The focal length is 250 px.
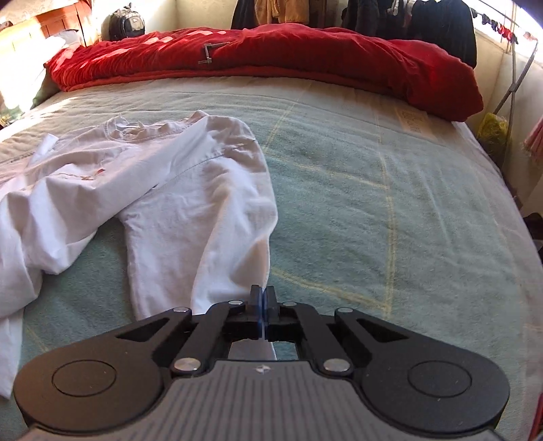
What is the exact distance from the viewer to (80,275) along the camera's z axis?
0.581 ft

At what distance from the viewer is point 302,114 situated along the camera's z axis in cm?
39.0

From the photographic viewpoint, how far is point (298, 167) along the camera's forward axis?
0.945ft

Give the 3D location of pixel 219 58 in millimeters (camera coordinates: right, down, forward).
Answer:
(-121, -483, 571)

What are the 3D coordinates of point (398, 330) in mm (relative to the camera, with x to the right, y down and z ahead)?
(43, 31, 68)

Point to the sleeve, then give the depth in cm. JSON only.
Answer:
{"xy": [203, 217], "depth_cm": 20.0}

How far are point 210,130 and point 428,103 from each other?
1.781ft

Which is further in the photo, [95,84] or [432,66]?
[95,84]

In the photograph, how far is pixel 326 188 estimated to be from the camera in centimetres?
26.4

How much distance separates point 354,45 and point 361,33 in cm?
71.6

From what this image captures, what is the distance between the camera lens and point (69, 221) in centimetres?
16.7

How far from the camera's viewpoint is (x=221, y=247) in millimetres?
170

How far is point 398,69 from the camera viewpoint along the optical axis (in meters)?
0.448

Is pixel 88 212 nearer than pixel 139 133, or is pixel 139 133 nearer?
pixel 88 212

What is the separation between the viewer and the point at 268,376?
0.169ft

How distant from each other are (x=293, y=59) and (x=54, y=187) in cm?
60.0

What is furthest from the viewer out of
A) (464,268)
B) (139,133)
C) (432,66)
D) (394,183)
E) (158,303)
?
(432,66)

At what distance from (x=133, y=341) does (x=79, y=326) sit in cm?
14.5
